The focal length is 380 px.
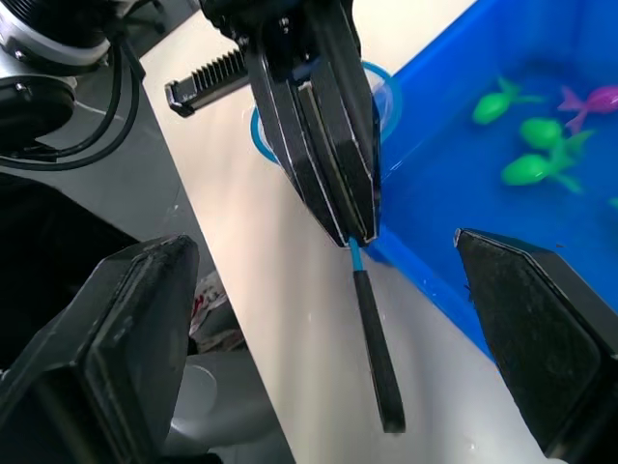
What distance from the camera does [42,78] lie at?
9.03 inches

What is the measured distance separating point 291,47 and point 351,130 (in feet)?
0.131

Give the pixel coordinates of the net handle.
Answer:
(372, 341)

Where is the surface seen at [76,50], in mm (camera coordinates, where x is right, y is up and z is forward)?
(-138, 106, 221)

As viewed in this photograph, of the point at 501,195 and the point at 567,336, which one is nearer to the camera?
the point at 567,336

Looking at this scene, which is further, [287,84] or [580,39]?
[580,39]

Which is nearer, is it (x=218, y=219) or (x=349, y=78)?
(x=349, y=78)

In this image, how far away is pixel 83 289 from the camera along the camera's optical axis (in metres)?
0.064

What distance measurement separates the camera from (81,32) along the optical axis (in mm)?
214

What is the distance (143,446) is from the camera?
2.50 inches

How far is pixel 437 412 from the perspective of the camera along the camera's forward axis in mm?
208

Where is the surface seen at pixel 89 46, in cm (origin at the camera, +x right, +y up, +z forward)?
(-13.2, 10.9, 22.3)

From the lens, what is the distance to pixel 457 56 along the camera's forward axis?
0.767ft

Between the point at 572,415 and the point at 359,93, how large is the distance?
0.306ft

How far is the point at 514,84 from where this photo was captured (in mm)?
251

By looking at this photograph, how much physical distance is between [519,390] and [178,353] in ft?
0.229

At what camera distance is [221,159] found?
0.436 metres

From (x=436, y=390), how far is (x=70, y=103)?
29.5 cm
